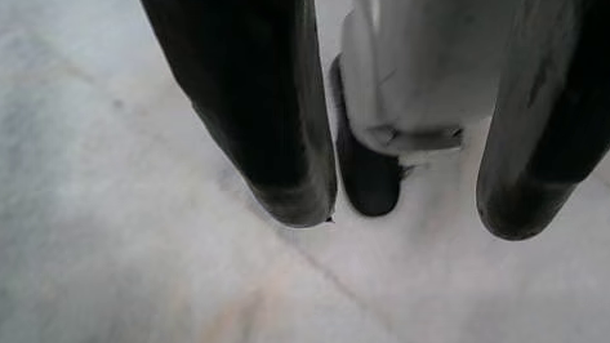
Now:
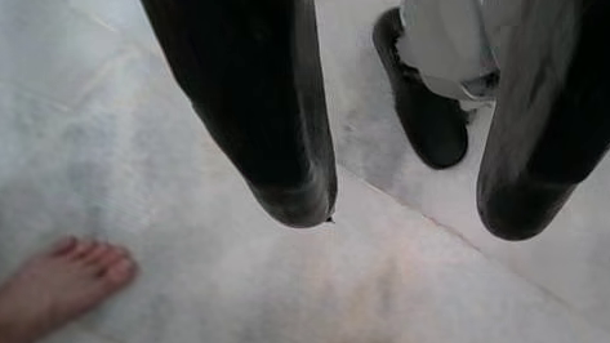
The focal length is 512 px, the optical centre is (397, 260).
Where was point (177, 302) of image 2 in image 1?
[19, 299]
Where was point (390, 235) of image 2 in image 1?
[260, 267]
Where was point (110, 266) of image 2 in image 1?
out of view
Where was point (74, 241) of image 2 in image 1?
out of view
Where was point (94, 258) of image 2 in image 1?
out of view
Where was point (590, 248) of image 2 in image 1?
[465, 313]
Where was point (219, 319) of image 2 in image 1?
[63, 324]
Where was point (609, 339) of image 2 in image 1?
out of view
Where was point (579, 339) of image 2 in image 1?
out of view
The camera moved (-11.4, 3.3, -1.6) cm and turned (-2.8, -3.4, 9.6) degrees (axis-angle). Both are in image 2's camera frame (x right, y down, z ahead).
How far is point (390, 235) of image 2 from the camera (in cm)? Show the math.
Match in image 1: (260, 267)
Lens distortion: small
With the camera's turn undone = (260, 267) rotated by (2.8, 3.4, -9.6) degrees = (293, 262)
Disparity in x = 293 - 390 = -97 px
Pixels from centre = 293 - 397 = -104 px
Depth = (focal length * move right - pixels from centre * move ahead) / disparity = (512 * (-11.4) - (-104) * (-1.6)) / (-97) = (-5836.8 - 166.4) / (-97) = -6003.2 / (-97) = 61.9 cm
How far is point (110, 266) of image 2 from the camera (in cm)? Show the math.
Match in image 1: out of view, so can't triangulate
Depth: about 58.3 cm
